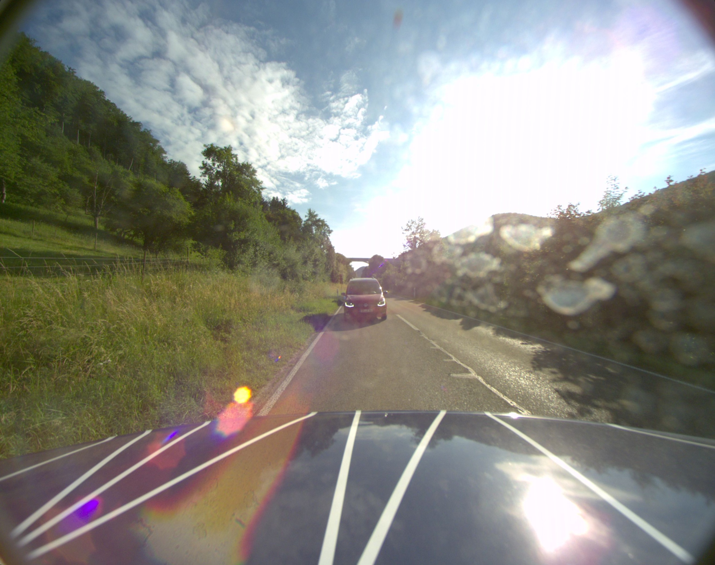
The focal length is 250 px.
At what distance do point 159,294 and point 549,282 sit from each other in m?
11.7

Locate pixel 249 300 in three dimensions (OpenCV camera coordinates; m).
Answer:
(-4.36, 0.61, 9.97)

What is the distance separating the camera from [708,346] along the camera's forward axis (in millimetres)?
6659

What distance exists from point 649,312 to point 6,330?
582 inches

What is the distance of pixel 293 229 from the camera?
23332 mm

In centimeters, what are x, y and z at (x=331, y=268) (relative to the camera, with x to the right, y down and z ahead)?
(-537, -326, 5005)

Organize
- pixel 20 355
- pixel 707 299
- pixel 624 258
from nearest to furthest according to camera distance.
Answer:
pixel 20 355 → pixel 707 299 → pixel 624 258

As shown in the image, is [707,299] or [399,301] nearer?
[707,299]

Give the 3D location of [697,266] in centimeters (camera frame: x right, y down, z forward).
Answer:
(724, -40, 537)

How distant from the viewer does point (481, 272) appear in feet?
57.5

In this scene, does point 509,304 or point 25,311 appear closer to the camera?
point 25,311

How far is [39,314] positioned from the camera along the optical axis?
4449 mm

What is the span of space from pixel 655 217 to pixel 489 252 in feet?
31.7

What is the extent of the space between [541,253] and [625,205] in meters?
2.81

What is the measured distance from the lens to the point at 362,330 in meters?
8.83

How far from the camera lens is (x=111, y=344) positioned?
4145 mm

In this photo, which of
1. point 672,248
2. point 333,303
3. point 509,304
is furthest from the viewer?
point 333,303

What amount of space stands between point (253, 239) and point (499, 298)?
15671 mm

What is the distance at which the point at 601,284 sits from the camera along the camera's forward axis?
8033mm

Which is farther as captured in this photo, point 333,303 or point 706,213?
point 333,303

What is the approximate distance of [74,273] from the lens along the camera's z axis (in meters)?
9.25

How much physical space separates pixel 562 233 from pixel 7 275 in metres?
17.5

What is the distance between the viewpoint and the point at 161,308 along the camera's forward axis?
5676 mm
